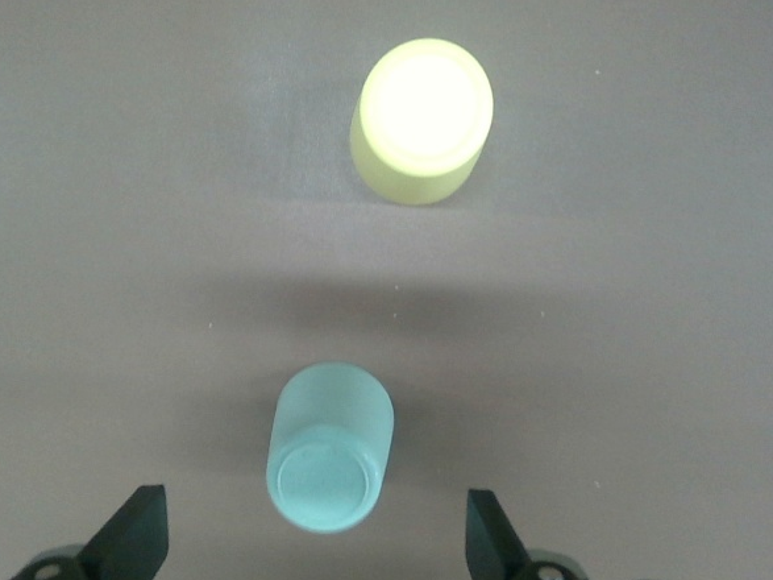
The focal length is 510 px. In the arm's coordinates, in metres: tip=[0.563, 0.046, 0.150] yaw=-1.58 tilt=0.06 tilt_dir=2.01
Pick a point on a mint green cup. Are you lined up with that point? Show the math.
Mint green cup: at (327, 452)
Going straight down, the gripper lands at: (343, 402)
Gap right in the image ≈ -0.006 m
Gap up in the image ≈ -0.015 m
Image right, in the arm's axes = (cos(yaw), sin(yaw)) = (cos(-1.58), sin(-1.58)) = (-0.009, -1.000)
Image up, in the arm's axes = (-sin(yaw), cos(yaw)) = (1.000, -0.009)
Move = gap right · image right + gap up · image up = -0.006 · (-0.009, -1.000) + (-0.015) · (1.000, -0.009) = (-0.015, 0.006) m
Goal = tip + move = (0.563, 0.046) + (-0.015, 0.006) = (0.548, 0.052) m
Distance to move = √((-0.015)² + 0.006²) = 0.016 m
Lined up (within 0.02 m)? 0.016 < 0.02, so yes
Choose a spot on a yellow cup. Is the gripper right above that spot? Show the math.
Yellow cup: at (420, 119)
Going straight down, the gripper lands at: (343, 402)
Gap right in the image ≈ 0.037 m
Gap up in the image ≈ 0.132 m
Image right, in the arm's axes = (cos(yaw), sin(yaw)) = (cos(-1.58), sin(-1.58)) = (-0.009, -1.000)
Image up, in the arm's axes = (-sin(yaw), cos(yaw)) = (1.000, -0.009)
Move = gap right · image right + gap up · image up = 0.037 · (-0.009, -1.000) + 0.132 · (1.000, -0.009) = (0.132, -0.038) m
Goal = tip + move = (0.563, 0.046) + (0.132, -0.038) = (0.695, 0.008) m
Distance to move = √(0.132² + (-0.038)²) = 0.137 m
Lined up (within 0.02 m)? 0.137 ≥ 0.02, so no
